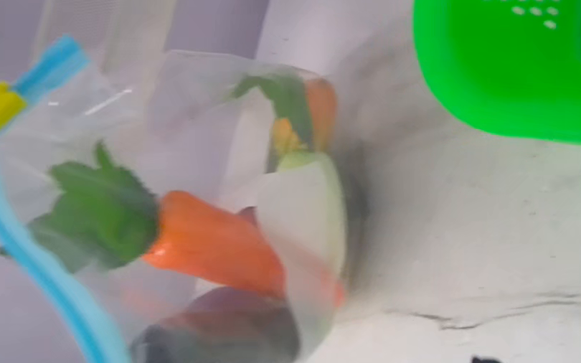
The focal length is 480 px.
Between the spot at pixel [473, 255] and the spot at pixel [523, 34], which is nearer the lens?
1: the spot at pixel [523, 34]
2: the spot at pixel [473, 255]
1: the spot at pixel [523, 34]
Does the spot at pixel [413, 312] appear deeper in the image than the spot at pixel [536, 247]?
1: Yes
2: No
1: Yes
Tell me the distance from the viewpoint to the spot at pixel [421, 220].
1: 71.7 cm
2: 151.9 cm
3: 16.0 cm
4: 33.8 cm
4: 33.8 cm
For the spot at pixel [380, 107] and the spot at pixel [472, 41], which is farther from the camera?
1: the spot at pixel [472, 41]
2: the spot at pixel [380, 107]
2: the spot at pixel [380, 107]
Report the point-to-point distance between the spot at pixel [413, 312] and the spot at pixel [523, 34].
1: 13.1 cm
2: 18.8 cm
2: 18.8 cm
